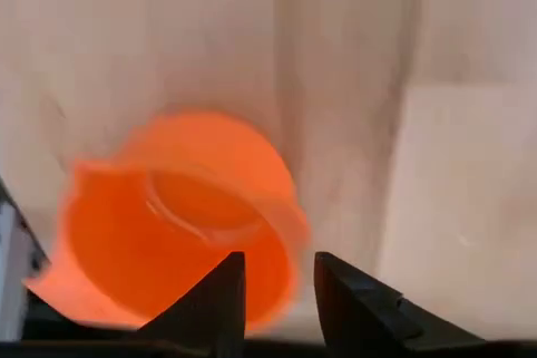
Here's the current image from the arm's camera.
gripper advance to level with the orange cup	6.1cm
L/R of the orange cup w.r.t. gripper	Left
